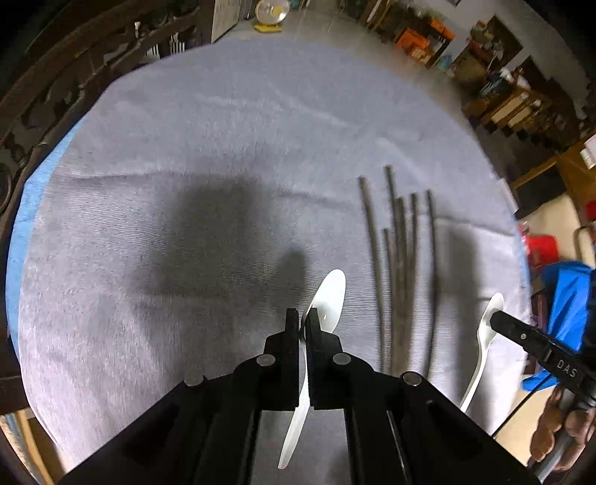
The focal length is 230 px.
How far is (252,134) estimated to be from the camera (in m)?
0.20

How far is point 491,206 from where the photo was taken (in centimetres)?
29.5

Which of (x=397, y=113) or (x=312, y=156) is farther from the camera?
(x=397, y=113)

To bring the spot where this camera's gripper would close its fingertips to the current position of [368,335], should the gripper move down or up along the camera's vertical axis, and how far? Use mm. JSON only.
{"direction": "down", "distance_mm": 30}

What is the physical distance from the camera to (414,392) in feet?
0.19

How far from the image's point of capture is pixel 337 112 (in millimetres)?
239

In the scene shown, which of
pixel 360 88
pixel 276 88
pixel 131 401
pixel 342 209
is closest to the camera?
pixel 131 401

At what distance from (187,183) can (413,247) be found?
0.22 meters

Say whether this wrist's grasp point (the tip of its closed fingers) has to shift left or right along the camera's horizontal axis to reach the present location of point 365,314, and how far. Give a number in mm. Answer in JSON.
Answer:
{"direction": "right", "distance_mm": 56}

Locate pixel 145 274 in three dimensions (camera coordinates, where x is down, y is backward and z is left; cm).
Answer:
(1.4, -14.0, 11.0)

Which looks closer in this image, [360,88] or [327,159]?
[327,159]

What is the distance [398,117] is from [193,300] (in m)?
0.35

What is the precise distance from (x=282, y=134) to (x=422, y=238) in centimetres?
18.0

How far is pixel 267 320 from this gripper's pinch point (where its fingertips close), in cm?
3.5

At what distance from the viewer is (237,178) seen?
0.18 metres

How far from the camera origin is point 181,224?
0.16 meters

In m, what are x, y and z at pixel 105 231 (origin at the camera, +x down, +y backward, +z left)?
(-0.020, -0.136, 0.155)

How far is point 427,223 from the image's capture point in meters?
0.23

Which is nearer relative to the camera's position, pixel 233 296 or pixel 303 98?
pixel 233 296

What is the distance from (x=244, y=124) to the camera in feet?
0.65

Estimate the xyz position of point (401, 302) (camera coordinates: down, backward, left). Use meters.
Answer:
(0.041, -0.189, -0.094)

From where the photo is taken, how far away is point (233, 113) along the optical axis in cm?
19.9

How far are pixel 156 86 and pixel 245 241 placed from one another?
24.5cm

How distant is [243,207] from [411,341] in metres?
0.19

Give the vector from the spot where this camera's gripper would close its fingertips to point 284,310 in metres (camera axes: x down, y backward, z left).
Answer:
(0.005, -0.031, 0.009)

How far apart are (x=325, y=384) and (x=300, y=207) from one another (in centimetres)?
14.4

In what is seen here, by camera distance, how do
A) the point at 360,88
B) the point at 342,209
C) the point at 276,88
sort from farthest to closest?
the point at 360,88 > the point at 276,88 > the point at 342,209
